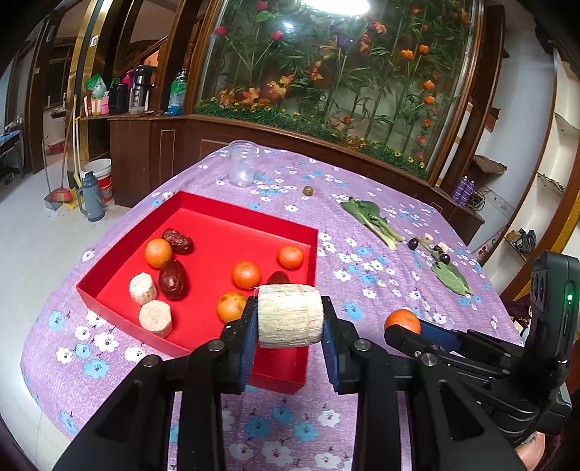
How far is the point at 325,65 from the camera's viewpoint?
1020mm

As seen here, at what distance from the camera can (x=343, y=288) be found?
0.294 meters

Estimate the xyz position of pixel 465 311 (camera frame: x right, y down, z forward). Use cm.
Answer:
(34.3, 13.2, 32.0)

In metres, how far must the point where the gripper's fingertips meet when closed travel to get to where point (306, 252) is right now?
0.204

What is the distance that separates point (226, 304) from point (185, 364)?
129 mm

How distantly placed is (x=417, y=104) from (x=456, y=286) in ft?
4.562

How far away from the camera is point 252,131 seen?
4.077ft

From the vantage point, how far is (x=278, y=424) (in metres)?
0.140

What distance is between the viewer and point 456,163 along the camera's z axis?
4.308 ft

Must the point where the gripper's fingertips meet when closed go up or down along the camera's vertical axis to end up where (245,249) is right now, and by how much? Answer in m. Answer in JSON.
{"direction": "up", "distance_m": 0.027}

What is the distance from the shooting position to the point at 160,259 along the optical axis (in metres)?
0.223

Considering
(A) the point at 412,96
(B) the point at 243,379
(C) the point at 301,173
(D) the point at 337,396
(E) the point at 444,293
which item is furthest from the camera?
(A) the point at 412,96

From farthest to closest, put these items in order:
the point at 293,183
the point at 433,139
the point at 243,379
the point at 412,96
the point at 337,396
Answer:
the point at 433,139
the point at 412,96
the point at 293,183
the point at 337,396
the point at 243,379

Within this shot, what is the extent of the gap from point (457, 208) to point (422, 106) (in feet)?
2.536

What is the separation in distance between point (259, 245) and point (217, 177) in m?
0.231

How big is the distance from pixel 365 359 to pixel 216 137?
4.885 ft

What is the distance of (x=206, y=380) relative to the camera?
5.7 centimetres

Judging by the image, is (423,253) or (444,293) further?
(423,253)

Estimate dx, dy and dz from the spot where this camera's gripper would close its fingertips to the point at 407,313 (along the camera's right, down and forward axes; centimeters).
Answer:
(10.2, 2.5, 3.6)

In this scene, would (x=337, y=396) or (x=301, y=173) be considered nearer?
(x=337, y=396)

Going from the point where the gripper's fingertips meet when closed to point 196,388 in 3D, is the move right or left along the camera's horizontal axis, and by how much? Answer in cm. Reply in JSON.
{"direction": "left", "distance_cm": 2.8}

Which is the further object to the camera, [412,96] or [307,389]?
[412,96]

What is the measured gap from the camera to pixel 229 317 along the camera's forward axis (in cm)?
19.4

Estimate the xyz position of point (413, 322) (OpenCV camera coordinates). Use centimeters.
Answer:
(10.5, 6.7, 15.9)

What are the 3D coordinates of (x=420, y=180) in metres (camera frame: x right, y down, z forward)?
(0.935, -0.456, 1.348)

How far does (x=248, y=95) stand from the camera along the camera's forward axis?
1.154m

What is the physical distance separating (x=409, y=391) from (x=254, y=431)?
0.457 feet
